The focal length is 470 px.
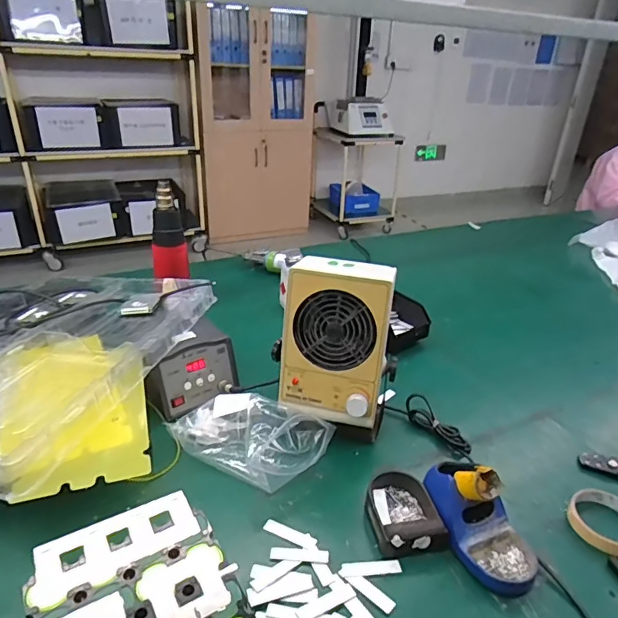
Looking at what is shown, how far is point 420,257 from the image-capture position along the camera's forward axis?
119.5cm

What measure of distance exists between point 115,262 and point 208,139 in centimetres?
85.8

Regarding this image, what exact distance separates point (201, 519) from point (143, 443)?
0.185 meters

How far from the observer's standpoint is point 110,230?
2.548 metres

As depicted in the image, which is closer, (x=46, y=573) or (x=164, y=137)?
(x=46, y=573)

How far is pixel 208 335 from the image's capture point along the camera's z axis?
2.483 feet

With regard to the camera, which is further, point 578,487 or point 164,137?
point 164,137

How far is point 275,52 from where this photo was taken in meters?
2.571

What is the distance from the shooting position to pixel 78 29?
2.195 meters

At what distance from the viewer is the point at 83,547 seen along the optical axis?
38.0cm

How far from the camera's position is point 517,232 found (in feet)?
5.041

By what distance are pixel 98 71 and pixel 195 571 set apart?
2.709m

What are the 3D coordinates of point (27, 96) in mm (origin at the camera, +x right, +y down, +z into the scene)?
(-1405, -1063, 2369)

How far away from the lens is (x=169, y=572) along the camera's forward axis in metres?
0.364

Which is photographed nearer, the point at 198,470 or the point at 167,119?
the point at 198,470

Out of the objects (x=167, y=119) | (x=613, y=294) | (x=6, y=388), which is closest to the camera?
(x=6, y=388)

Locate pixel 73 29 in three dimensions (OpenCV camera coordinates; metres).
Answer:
(-1.085, -1.286, 2.185)

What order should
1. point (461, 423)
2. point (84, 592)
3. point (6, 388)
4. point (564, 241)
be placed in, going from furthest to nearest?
point (564, 241)
point (461, 423)
point (6, 388)
point (84, 592)

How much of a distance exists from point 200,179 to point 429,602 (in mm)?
2600

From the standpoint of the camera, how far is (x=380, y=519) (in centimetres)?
55.9

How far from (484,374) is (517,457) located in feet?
0.637

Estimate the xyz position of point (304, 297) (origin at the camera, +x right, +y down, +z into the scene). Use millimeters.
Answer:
(-6, -16, 627)

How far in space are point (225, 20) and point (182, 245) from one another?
2028 mm
